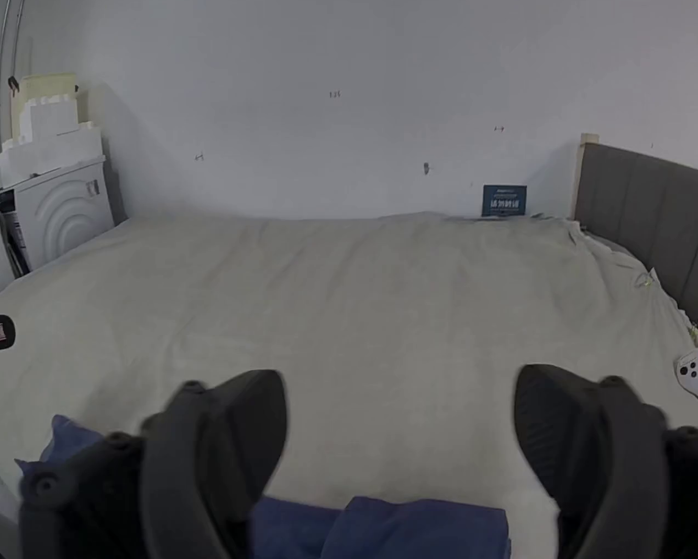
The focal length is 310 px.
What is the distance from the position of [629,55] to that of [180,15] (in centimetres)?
195.6

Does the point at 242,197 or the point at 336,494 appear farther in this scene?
the point at 242,197

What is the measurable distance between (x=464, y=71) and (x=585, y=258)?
0.77 metres

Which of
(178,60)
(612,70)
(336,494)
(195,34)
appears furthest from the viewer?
(178,60)

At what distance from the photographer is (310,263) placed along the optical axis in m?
0.83

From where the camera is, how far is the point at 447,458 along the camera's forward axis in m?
0.34

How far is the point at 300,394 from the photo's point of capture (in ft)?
1.50

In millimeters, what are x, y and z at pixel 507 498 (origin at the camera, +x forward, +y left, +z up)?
(272, -161, -258)

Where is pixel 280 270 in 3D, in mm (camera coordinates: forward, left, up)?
(808, 180, 20)

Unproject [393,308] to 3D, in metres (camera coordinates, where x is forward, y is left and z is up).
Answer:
(0.621, -0.087, -0.059)

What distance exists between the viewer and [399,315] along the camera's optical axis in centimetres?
59.8

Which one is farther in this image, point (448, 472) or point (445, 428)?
point (445, 428)

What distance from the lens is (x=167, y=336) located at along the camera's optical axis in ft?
1.90

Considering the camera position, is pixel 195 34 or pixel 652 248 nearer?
pixel 652 248

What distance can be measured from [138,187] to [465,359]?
1.72m

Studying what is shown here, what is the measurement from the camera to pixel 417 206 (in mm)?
1166

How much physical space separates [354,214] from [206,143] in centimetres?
73.5

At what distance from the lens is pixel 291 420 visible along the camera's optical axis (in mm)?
417

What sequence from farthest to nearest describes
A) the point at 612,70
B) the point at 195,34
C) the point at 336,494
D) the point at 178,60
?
the point at 178,60 > the point at 195,34 > the point at 612,70 > the point at 336,494

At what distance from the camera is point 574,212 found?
3.120 ft

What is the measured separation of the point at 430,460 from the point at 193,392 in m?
0.35

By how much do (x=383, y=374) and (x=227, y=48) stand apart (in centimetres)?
131.3

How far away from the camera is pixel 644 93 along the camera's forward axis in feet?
2.31
